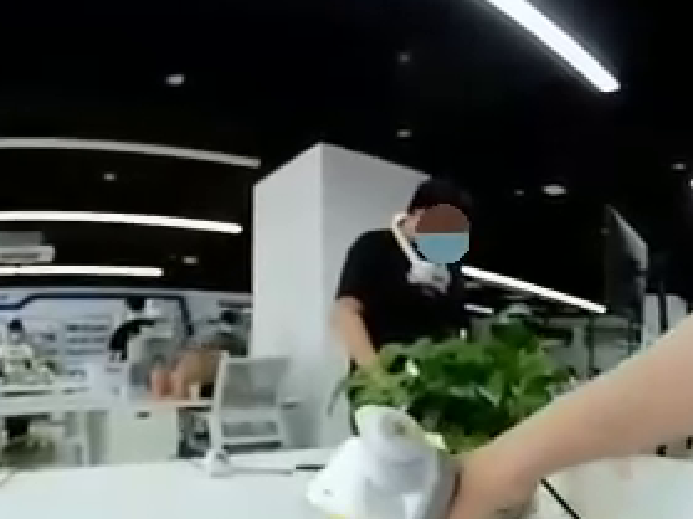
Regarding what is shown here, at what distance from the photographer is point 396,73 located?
288.1 cm

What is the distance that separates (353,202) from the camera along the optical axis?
135.30 inches

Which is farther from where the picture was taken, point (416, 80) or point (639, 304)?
point (416, 80)

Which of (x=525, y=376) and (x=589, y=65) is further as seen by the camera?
(x=589, y=65)

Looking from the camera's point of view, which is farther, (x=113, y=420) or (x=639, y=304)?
(x=113, y=420)

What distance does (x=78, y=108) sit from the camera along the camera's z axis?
9.406 ft

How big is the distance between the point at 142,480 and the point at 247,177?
3713mm

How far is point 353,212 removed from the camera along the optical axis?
3419 mm

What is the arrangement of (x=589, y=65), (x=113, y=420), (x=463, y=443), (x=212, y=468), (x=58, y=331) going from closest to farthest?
(x=463, y=443) → (x=212, y=468) → (x=589, y=65) → (x=113, y=420) → (x=58, y=331)

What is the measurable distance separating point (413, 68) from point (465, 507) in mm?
2848

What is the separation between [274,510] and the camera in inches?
29.20

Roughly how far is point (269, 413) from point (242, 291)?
259.4cm

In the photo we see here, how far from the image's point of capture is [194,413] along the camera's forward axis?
2658mm

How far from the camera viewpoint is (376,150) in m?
3.734

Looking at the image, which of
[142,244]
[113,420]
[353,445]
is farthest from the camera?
[142,244]

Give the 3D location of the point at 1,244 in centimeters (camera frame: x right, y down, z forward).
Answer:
(-321.6, -36.5, 429.6)

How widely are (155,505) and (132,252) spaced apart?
4.552 metres

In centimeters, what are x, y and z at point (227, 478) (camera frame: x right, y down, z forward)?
(-23.1, 42.5, 94.4)

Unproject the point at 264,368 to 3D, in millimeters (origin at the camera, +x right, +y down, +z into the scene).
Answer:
(-445, 594, 2790)

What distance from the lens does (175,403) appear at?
256.5 centimetres

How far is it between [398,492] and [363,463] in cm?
2.7

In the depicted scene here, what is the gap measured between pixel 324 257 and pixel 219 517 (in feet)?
8.496

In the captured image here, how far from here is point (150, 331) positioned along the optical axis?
3.533 meters
